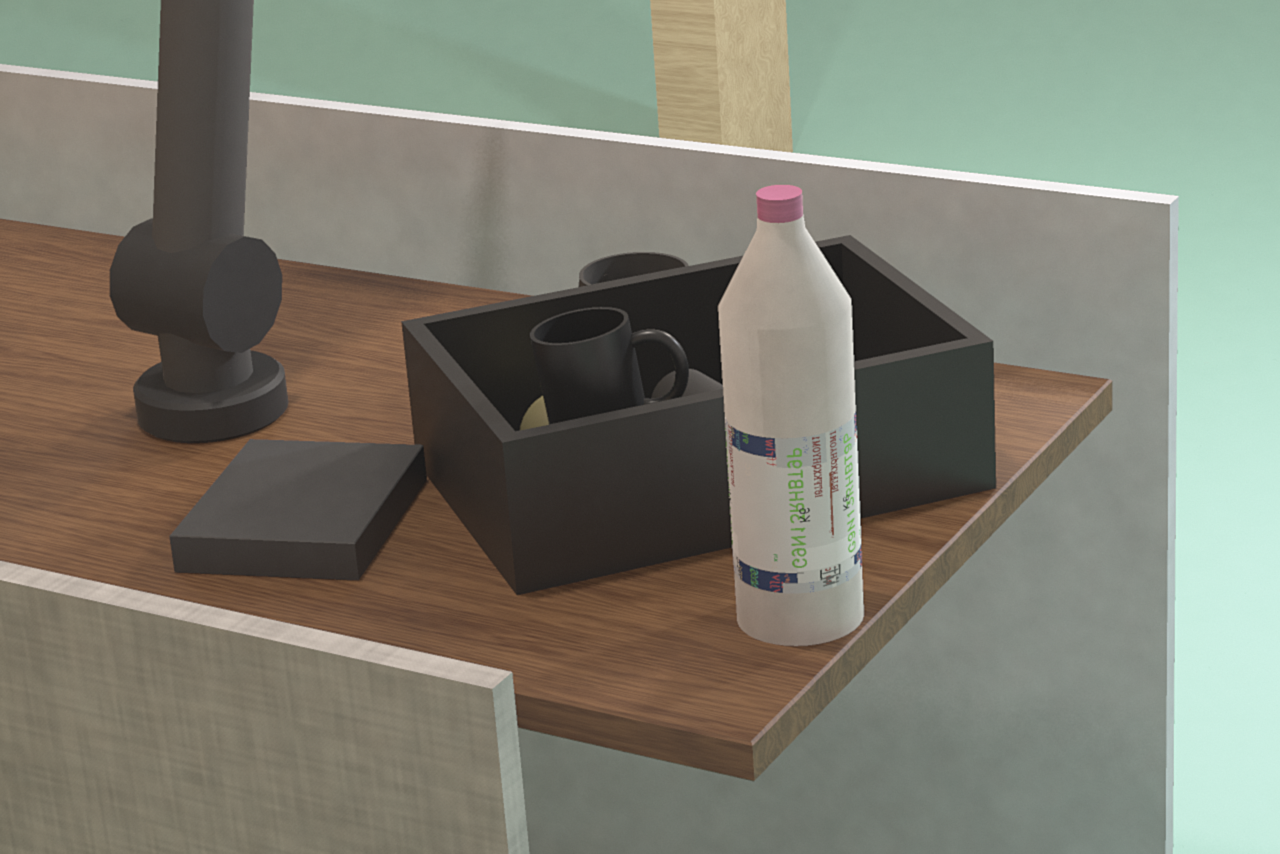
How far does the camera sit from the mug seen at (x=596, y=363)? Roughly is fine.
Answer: 7 feet
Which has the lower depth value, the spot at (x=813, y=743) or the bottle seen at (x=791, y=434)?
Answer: the bottle seen at (x=791, y=434)
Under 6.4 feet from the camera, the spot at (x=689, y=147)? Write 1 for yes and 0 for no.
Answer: 0
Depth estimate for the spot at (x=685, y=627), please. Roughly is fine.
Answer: 7 feet
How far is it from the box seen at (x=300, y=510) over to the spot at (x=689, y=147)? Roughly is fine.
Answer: 2 feet
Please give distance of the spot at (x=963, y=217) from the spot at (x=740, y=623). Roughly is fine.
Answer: 2 feet
